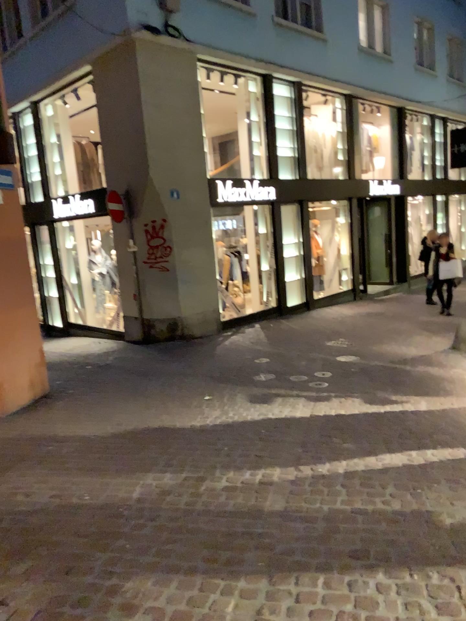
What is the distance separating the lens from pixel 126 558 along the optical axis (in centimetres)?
254

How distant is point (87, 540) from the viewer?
8.91ft

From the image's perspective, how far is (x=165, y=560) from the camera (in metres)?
2.50

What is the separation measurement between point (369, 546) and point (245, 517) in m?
0.70

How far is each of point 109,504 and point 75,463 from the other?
78 centimetres

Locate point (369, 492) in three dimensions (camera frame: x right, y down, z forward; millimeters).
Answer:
(806, 1112, 3021)

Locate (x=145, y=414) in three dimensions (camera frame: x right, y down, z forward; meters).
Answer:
(-0.81, 1.04, 4.80)

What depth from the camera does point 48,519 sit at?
297 centimetres

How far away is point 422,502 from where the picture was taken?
112 inches

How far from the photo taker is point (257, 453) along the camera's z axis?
12.4 feet

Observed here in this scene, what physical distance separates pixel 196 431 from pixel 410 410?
6.11 feet

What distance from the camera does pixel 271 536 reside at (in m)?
2.65

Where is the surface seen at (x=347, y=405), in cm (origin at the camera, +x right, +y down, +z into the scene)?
(106, 94, 473)

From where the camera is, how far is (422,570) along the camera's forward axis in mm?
2271

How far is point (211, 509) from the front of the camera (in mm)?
2971
